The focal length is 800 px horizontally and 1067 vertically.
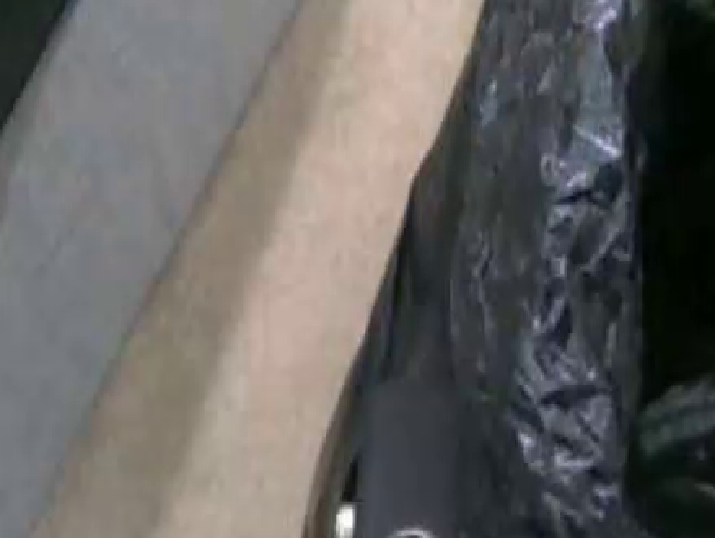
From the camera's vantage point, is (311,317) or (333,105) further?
(333,105)

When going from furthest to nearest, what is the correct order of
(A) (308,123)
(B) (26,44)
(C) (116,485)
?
(A) (308,123) > (C) (116,485) > (B) (26,44)

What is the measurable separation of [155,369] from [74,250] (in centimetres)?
9.4

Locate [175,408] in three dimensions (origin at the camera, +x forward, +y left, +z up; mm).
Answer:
(559, 125, -73)

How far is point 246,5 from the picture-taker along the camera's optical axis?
634 millimetres

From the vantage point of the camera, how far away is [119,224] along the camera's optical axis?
0.553 m

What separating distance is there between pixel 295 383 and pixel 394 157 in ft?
0.510

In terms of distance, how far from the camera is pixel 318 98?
2.158 ft

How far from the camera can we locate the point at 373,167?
0.611 meters

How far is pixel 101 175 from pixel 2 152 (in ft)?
0.273

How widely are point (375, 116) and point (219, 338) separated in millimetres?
179

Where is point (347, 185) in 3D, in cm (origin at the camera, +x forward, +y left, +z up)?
(61.0, 0.6, 4.6)

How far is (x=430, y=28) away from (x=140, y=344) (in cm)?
29.6

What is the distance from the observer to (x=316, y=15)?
0.702 meters

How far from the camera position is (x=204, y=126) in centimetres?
62.0

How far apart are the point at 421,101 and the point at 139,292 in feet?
0.781

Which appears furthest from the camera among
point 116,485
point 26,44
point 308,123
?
point 308,123

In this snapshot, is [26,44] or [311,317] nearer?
[26,44]

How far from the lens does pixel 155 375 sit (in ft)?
1.885

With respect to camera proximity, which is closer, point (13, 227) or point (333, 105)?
point (13, 227)

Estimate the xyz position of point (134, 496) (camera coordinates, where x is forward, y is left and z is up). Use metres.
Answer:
(0.535, 0.148, -0.114)

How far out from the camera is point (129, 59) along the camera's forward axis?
526mm

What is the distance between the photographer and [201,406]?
554 mm
